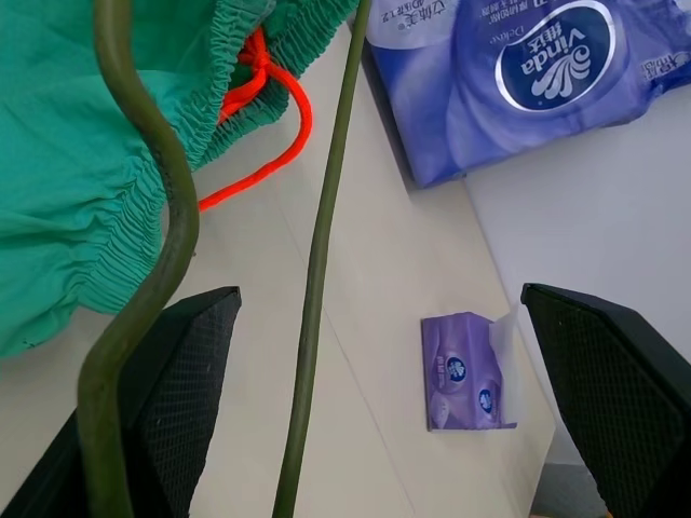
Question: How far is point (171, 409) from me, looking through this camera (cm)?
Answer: It's roughly 6.3 cm from the lens.

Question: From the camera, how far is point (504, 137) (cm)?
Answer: Its depth is about 47.9 cm.

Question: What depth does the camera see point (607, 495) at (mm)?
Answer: Roughly 71 mm.

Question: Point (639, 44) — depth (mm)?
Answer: Its depth is about 470 mm.

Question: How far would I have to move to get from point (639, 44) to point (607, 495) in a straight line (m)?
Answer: Just about 0.561 m.

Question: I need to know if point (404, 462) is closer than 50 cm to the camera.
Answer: Yes

